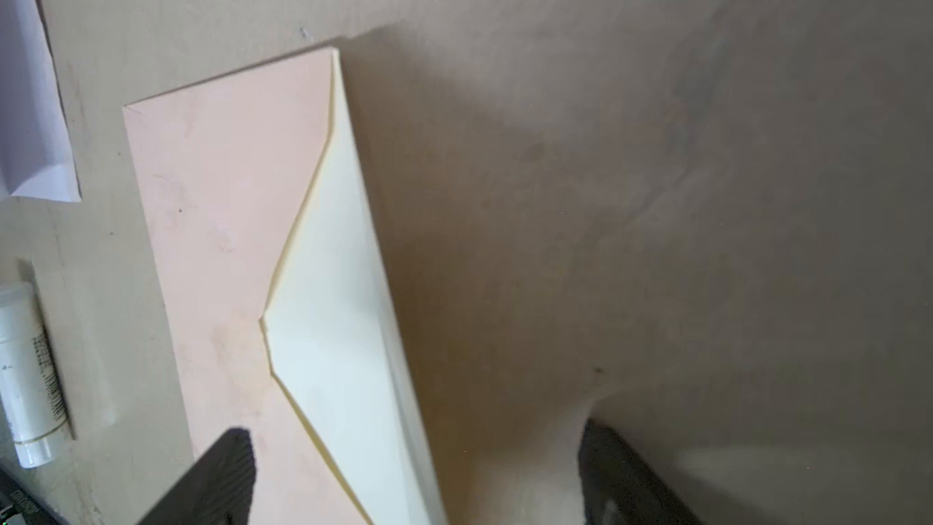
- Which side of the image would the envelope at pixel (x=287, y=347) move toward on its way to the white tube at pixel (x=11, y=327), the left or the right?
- Left
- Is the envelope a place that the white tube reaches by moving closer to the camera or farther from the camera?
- Closer
